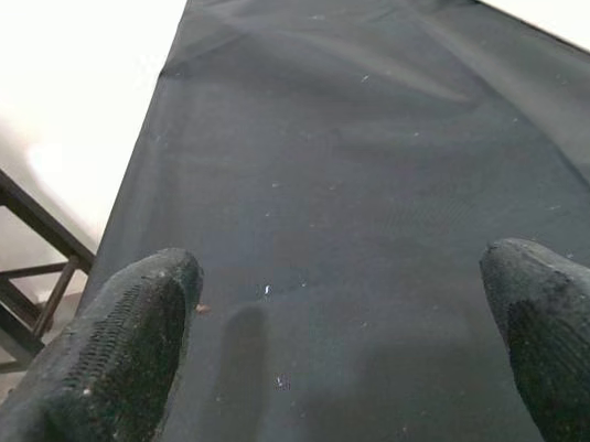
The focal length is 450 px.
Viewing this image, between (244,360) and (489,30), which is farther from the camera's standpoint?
(489,30)

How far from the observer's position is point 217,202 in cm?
20.0

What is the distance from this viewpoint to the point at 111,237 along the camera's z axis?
19.1cm

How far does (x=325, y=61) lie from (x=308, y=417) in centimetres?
20.6

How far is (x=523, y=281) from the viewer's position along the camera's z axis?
8.3cm

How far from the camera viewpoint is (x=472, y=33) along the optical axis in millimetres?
259

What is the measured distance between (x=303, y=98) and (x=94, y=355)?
0.654 ft

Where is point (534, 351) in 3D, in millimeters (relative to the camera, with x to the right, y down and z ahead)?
(43, 23, 78)

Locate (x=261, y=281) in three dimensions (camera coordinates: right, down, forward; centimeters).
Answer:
(-1.2, 2.3, 16.7)

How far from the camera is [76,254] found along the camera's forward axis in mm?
887

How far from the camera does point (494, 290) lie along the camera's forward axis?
0.095 metres

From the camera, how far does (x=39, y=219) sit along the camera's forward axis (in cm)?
81.8

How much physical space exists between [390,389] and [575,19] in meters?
0.230

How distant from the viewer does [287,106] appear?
9.48 inches

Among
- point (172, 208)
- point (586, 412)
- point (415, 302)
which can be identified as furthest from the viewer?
point (172, 208)

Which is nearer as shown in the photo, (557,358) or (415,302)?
(557,358)

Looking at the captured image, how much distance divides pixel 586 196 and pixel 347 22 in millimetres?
208

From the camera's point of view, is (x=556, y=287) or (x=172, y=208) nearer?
(x=556, y=287)

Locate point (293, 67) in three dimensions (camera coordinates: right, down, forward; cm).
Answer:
(0.0, -9.2, 27.0)

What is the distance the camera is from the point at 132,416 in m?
0.070

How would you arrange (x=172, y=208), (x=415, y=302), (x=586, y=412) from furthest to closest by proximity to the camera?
(x=172, y=208) > (x=415, y=302) > (x=586, y=412)

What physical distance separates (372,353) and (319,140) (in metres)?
0.109

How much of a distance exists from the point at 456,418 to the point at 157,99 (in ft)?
0.786
